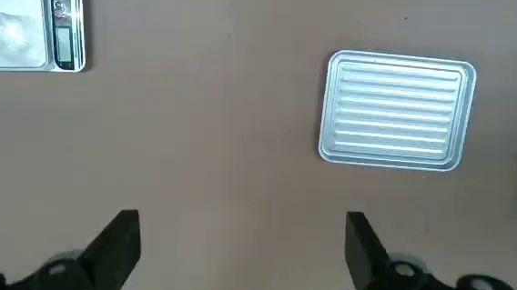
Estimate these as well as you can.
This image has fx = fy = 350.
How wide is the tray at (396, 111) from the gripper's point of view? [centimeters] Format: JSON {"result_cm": 25.7}
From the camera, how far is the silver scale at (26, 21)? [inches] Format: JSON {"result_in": 22.9}
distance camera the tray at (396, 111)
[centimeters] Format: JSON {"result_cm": 62.1}
